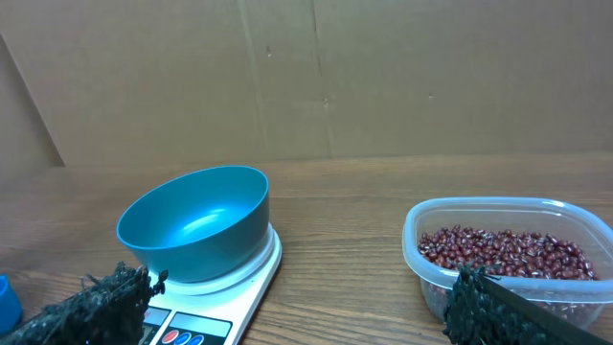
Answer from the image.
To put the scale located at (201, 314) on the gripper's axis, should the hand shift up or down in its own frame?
Down
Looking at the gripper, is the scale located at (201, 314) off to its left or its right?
Left
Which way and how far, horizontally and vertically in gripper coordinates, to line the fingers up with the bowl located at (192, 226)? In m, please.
0.148 m left, 0.166 m down
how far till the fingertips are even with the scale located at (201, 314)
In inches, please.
Roughly 5.7 in
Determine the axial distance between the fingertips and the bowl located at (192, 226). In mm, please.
Roughly 270 mm
